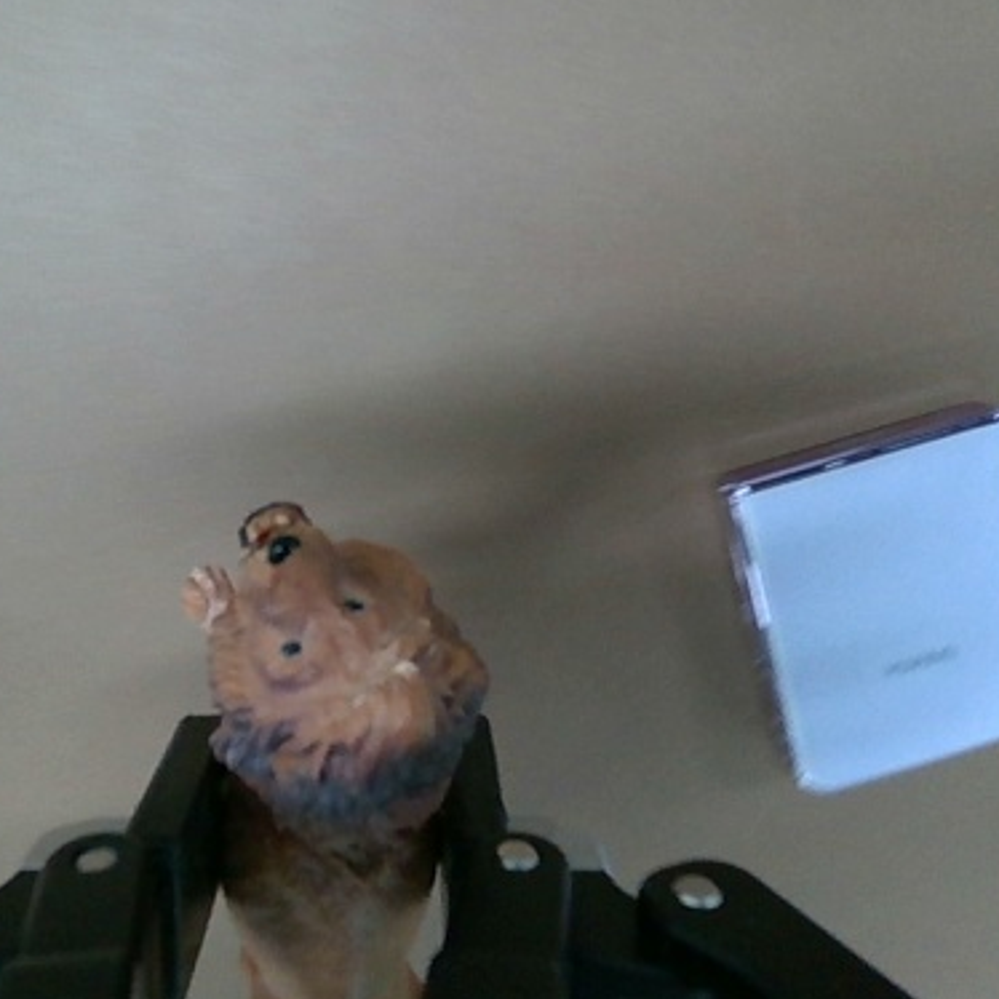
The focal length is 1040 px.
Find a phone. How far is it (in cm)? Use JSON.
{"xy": [882, 546], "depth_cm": 26.0}
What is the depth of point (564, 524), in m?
0.271
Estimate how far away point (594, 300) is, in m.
0.263
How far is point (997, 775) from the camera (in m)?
0.284
